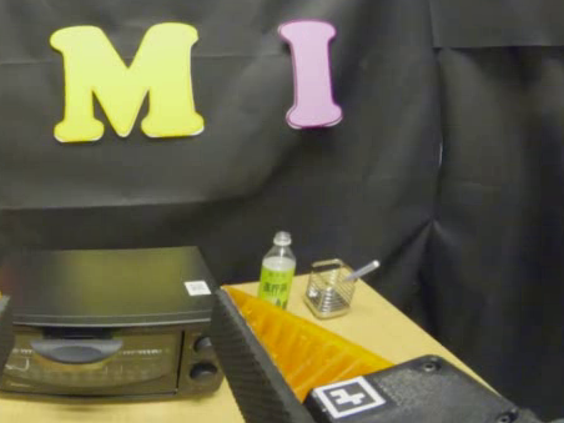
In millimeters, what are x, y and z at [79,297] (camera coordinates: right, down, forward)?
(-247, 136, 460)

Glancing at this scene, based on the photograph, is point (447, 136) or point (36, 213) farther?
point (447, 136)

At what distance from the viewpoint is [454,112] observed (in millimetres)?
1069

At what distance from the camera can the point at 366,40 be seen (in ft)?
3.250

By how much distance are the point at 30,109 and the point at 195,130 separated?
14.86 inches

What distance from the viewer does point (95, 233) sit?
2.721ft

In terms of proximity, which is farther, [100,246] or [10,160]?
[100,246]

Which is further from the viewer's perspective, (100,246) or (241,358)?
(100,246)

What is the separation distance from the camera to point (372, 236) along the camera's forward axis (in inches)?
45.08

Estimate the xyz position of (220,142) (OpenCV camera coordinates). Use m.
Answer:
(-0.141, -0.180, 0.904)

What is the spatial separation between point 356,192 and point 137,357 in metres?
0.786

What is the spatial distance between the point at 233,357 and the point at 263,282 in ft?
1.913

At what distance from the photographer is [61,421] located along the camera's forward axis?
41.4 cm

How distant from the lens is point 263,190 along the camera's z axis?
0.979 metres

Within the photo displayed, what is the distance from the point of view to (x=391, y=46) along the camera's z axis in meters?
1.017

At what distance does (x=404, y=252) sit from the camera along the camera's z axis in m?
1.196

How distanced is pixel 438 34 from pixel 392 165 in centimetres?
47.4
